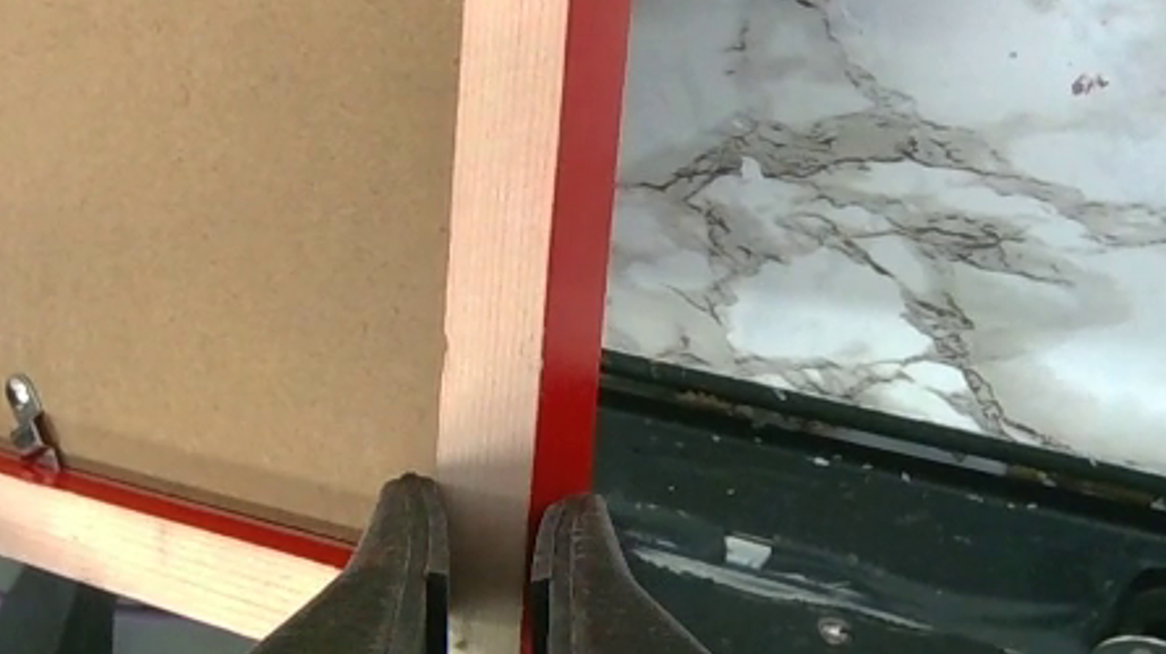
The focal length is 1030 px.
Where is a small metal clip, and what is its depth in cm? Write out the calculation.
Position in the image: (35, 440)
Endpoints: (11, 375), (41, 464)
Size in the image = sqrt((41 - 11)^2 + (464 - 375)^2) = 94 px
True size ≈ 1.7 cm
Depth = focal length * true size / size in the image = 1030 * 1.7 / 94 = 18.6 cm
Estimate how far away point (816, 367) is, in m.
0.308
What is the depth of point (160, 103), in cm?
16.3
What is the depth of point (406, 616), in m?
0.094
